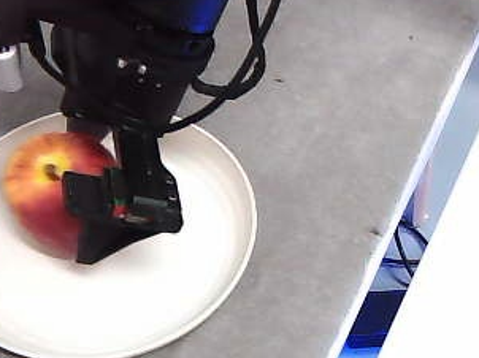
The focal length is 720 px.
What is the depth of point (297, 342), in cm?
46.3
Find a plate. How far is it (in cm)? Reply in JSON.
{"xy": [48, 308], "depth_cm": 45.7}
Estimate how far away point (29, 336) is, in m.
0.44
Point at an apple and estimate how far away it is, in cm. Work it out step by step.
Pixel: (37, 165)
Edges: (30, 234), (75, 133)
Apparent span = √((75 − 30)² + (234 − 133)²) = 111 px
Real span ≈ 6.9 cm
Distance = focal length × real span / apparent span = 720 × 6.9 / 111 = 44.8 cm
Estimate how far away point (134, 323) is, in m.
0.46
